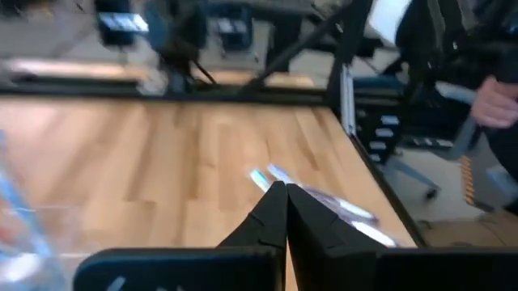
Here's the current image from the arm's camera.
Input: Operator question: how far should I jog the arm left/right and up/down to center on the toothbrush seen at (358, 212)?
1: 13.5 centimeters to the left, 16.9 centimeters up 2: 13.5 centimeters to the right, 16.9 centimeters up 3: 13.5 centimeters to the left, 16.9 centimeters down 4: 13.5 centimeters to the right, 16.9 centimeters down
Output: 4
Input: Estimate how much forward motion is left before the fingertips come level with the toothbrush seen at (358, 212).
1: 23.7 centimeters 2: 11.6 centimeters 3: 48.7 centimeters 4: 100.1 centimeters
Output: 1
